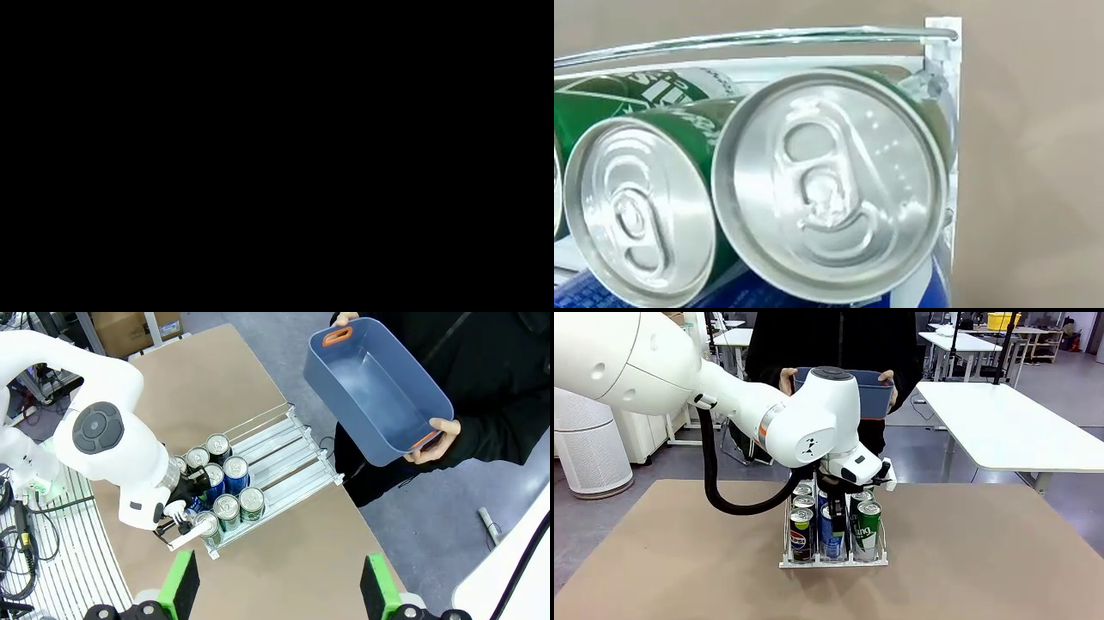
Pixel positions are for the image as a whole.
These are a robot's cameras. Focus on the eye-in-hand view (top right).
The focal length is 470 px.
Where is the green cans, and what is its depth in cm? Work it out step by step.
Position in the image: (829, 187)
Opposite edges: (778, 81), (884, 293)
Apparent size = √((884 - 778)² + (293 - 81)²) = 237 px
Actual size ≈ 5.1 cm
Distance = focal length · actual size / apparent size = 470 · 5.1 / 237 = 10.1 cm
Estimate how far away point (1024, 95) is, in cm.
22.4
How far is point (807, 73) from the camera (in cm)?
9.4
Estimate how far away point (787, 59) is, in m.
0.232
